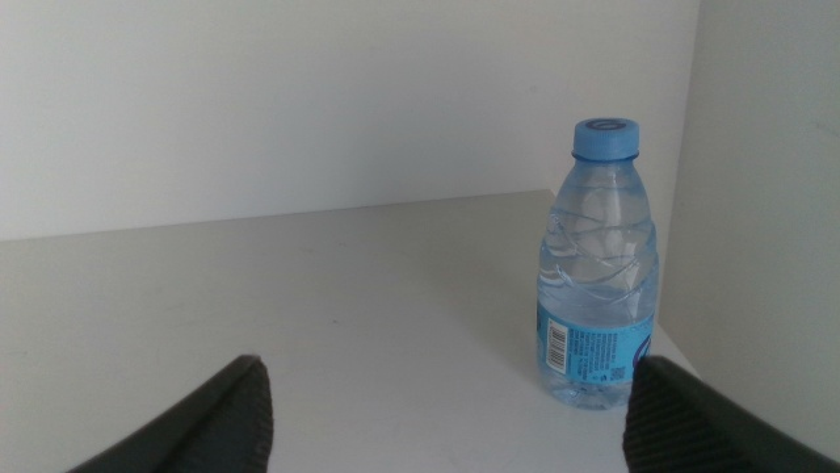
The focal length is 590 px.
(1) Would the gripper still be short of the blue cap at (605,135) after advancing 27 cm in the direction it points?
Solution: no
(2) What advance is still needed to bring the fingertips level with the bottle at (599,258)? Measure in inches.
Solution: about 7.5 in
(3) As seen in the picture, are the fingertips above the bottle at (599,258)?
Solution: no
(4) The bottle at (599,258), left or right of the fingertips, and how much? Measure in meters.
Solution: 0.087 m to the right
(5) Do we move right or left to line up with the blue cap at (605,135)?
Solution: right
